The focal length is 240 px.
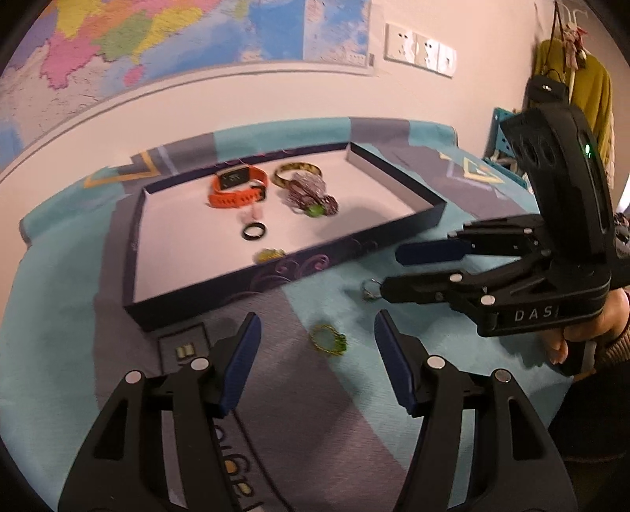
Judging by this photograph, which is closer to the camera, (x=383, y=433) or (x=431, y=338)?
(x=383, y=433)

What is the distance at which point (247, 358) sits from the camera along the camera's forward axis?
93 millimetres

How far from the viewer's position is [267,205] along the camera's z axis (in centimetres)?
25.1

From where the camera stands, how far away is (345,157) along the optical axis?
0.349 meters

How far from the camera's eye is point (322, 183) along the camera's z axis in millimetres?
259

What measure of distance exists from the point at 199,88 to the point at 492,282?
420mm

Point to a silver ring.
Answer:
(370, 289)

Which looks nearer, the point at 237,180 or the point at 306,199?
the point at 306,199

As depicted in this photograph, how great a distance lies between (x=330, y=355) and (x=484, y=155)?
1003 mm

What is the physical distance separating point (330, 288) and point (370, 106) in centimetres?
42.9

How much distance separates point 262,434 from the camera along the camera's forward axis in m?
0.102

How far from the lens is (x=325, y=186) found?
0.261 meters

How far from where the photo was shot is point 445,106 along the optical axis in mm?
506

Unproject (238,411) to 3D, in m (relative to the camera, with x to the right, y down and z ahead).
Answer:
(-0.044, 0.089, 0.111)

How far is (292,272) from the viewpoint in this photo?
17.3 cm

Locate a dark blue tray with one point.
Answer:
(284,271)

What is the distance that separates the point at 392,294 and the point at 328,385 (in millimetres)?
68

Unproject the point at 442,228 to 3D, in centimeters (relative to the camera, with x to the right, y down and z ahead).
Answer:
(13.9, -2.8, 24.2)
